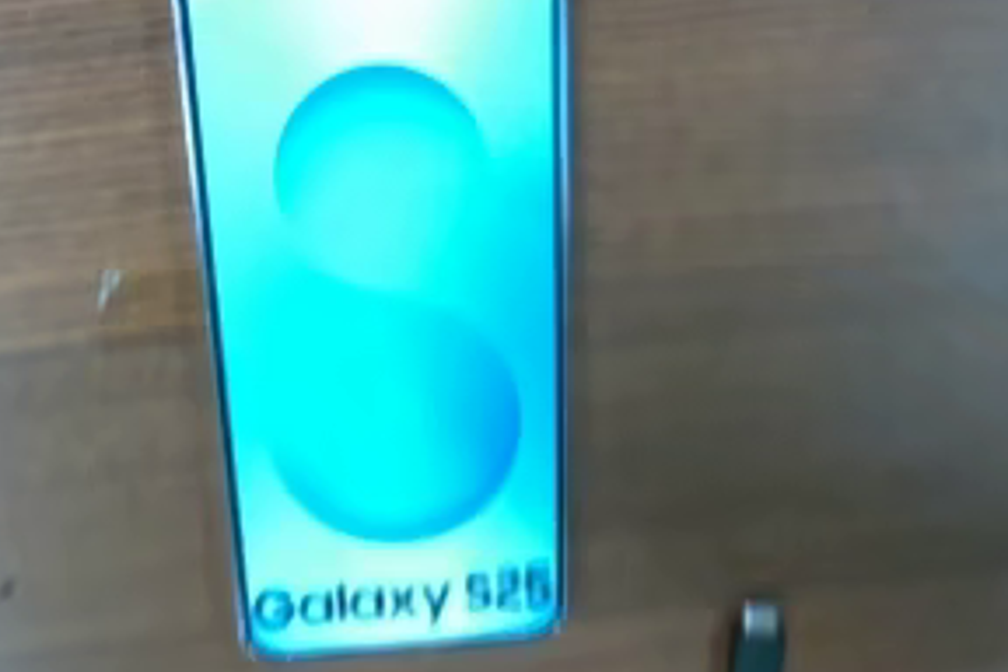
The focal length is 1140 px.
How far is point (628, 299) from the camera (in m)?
0.236
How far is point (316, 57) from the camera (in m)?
0.206
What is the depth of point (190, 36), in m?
0.204
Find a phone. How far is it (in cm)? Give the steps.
Pixel: (369, 19)
Edge pixels: (208, 294), (564, 261)
Span in pixels = √((564 − 208)² + (294 − 261)²) = 358 px
Physical span ≈ 6.9 cm
Distance from the camera = focal length × physical span ÷ span in pixels = 1140 × 6.9 ÷ 358 = 22.0 cm
